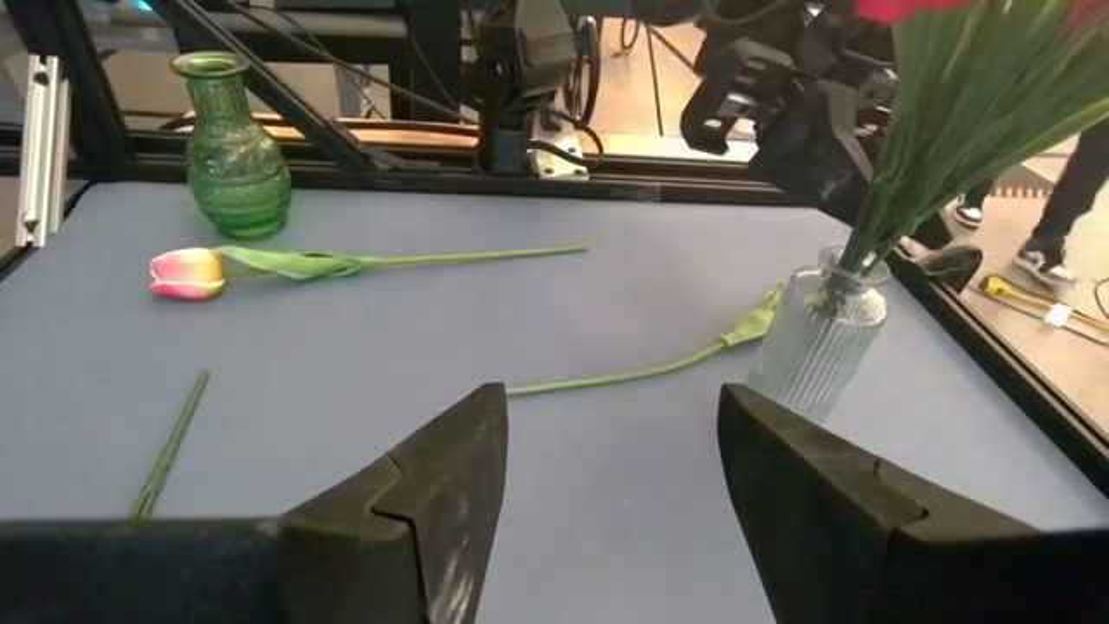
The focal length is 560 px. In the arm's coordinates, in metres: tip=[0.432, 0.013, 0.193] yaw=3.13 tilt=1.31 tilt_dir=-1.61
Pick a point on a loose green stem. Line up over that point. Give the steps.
Loose green stem: pixel (633, 375)
Spot straight below the gripper: below the picture
Gap right in the picture ≈ 0.055 m
Gap up in the picture ≈ 0.212 m
Picture right, in the arm's axes = (cos(yaw), sin(yaw)) = (cos(3.13), sin(3.13)) = (-1.000, 0.012)
Picture up, in the arm's axes = (-sin(yaw), cos(yaw)) = (-0.012, -1.000)
Move = gap right × picture right + gap up × picture up = 0.055 × (-1.000, 0.012) + 0.212 × (-0.012, -1.000) = (-0.058, -0.211) m
Goal = tip + move = (0.432, 0.013) + (-0.058, -0.211) = (0.374, -0.198) m
Distance to move = √((-0.058)² + (-0.211)²) = 0.219 m
Lined up already (within 0.02 m)? 0.219 ≥ 0.02, so no
